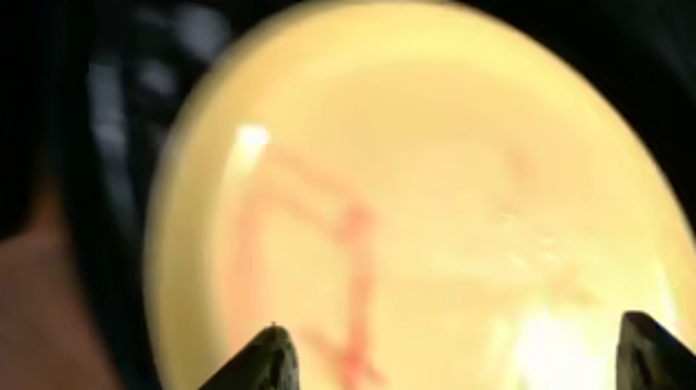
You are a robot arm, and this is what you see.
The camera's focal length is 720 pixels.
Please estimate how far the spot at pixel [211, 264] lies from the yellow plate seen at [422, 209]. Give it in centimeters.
9.2
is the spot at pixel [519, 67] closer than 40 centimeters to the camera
yes
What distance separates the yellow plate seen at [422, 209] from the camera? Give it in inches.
8.5
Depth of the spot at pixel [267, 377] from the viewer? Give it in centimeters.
8.4
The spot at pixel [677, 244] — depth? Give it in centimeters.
16.9
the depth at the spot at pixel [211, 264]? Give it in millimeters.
271
